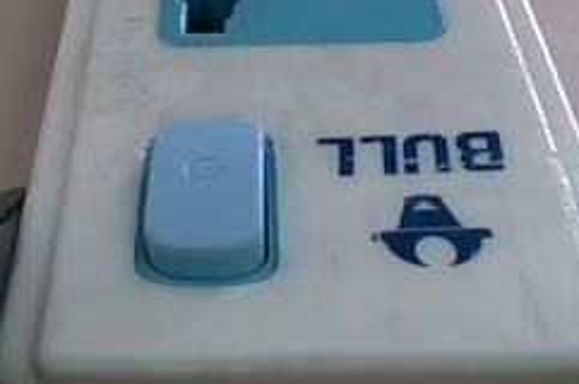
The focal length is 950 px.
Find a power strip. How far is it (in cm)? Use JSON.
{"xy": [323, 27], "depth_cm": 11.0}
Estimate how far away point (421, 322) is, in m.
0.08
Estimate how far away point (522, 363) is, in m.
0.07
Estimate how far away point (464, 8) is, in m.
0.11
